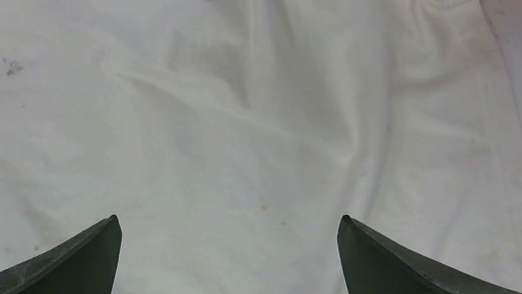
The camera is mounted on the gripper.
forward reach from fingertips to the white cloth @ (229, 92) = 17.0 cm
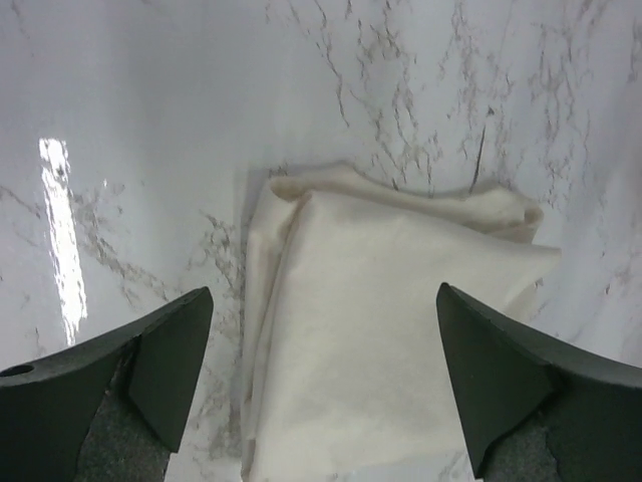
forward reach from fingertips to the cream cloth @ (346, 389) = 1.8 cm
